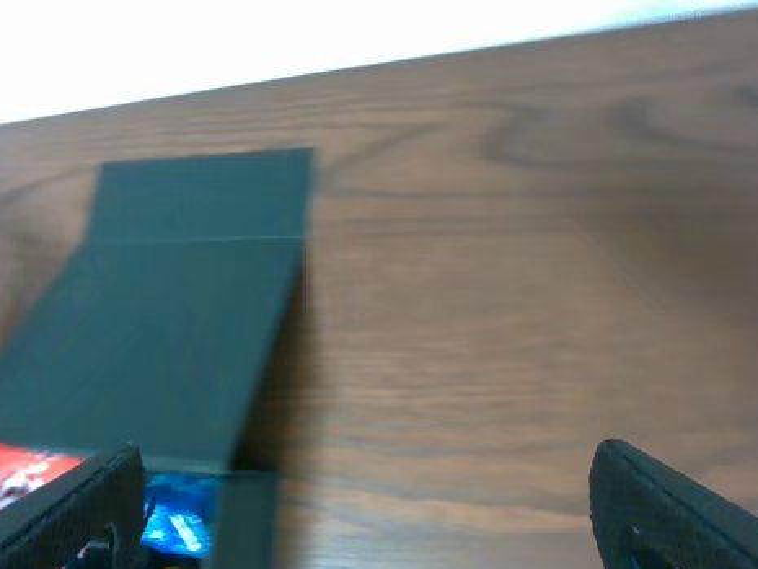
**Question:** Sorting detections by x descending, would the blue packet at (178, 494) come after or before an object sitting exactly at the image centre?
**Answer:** after

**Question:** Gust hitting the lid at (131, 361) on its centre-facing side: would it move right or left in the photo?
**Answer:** left

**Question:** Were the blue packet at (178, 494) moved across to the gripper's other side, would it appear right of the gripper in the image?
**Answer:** yes

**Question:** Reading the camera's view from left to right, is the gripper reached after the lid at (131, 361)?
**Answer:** yes

